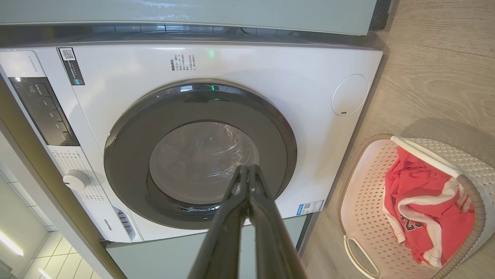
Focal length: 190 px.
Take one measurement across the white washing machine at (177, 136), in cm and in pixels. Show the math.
Real size: about 81.8 cm
Opposite edges: (43, 145), (354, 126)
Size in the image = sqrt((354 - 43)^2 + (145 - 126)^2) = 312 px
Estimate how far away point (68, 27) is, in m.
0.365
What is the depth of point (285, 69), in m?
0.440
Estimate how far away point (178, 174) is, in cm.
55.8
